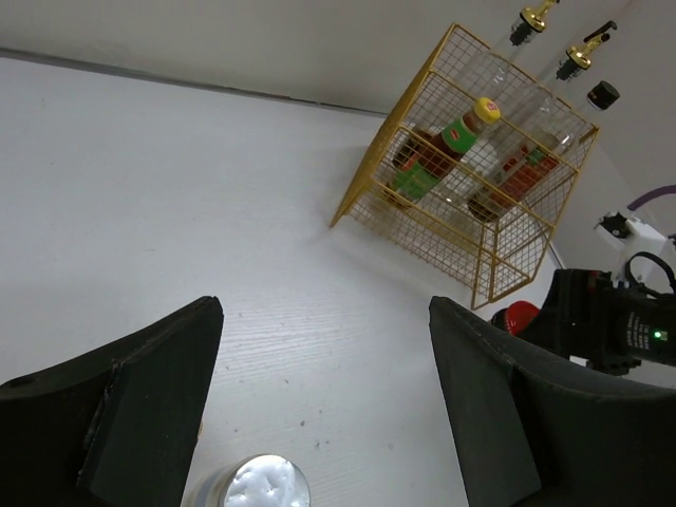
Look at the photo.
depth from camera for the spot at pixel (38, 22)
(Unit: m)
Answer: About 0.498 metres from the camera.
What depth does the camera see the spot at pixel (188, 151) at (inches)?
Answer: About 21.4 inches from the camera.
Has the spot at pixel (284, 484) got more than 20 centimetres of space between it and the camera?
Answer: Yes.
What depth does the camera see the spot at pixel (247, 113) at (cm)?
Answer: Estimated at 62.5 centimetres.
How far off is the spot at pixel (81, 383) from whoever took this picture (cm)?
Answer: Estimated at 7.2 centimetres.
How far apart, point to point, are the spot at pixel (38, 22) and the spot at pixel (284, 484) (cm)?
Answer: It's about 59.3 centimetres.
